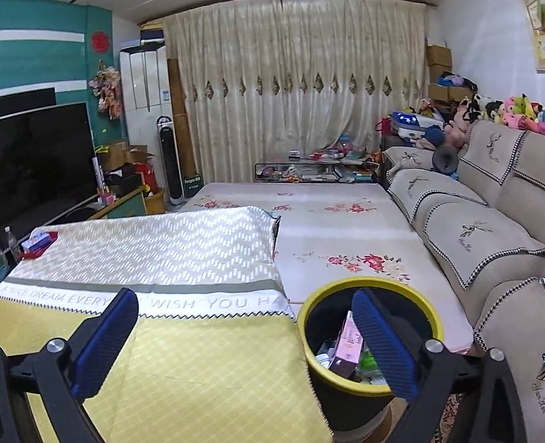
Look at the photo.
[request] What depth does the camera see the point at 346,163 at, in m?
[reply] 2.53
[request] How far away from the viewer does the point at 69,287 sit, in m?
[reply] 0.35
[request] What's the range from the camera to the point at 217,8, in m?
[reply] 2.18
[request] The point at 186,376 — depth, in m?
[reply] 0.23
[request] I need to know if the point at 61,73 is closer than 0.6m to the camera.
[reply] no
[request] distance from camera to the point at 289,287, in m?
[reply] 1.14
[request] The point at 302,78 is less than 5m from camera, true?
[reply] yes
